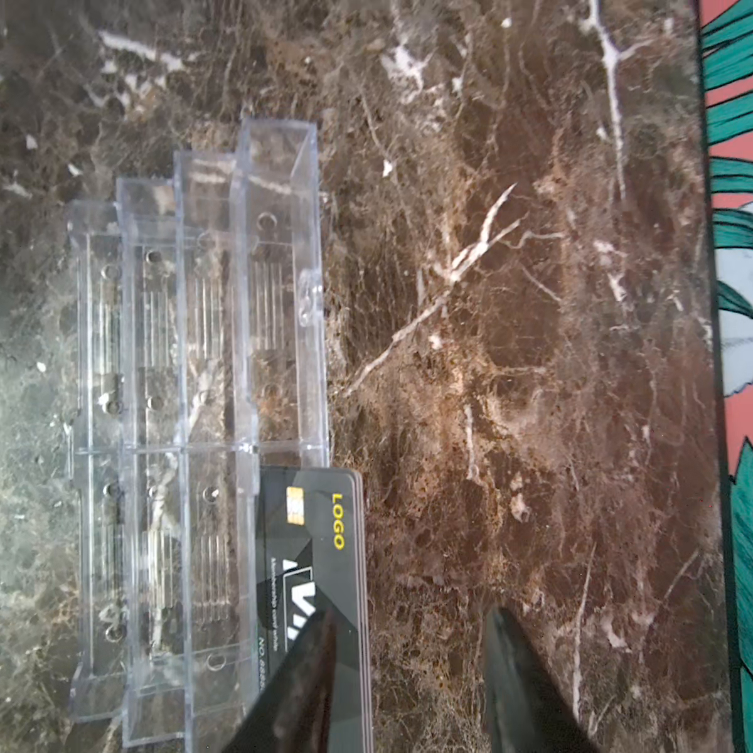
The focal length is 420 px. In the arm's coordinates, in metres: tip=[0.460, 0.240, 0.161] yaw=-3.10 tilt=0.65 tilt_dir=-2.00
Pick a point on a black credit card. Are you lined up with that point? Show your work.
Black credit card: at (309, 500)
Spot straight below the gripper: (375, 585)
Gap right in the picture ≈ -0.017 m
Gap up in the picture ≈ 0.021 m
Picture right, in the arm's axes = (cos(yaw), sin(yaw)) = (cos(-3.10), sin(-3.10)) = (-0.999, -0.042)
Picture up, in the arm's axes = (-sin(yaw), cos(yaw)) = (0.042, -0.999)
Move = gap right × picture right + gap up × picture up = -0.017 × (-0.999, -0.042) + 0.021 × (0.042, -0.999) = (0.018, -0.020) m
New position = tip + move = (0.460, 0.240) + (0.018, -0.020) = (0.478, 0.220) m
Length of the move = √(0.018² + (-0.020)²) = 0.027 m
Lined up (within 0.02 m)? 0.027 ≥ 0.02, so no
